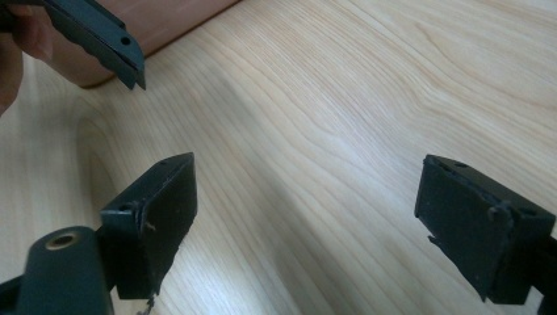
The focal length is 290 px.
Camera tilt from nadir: 32 degrees
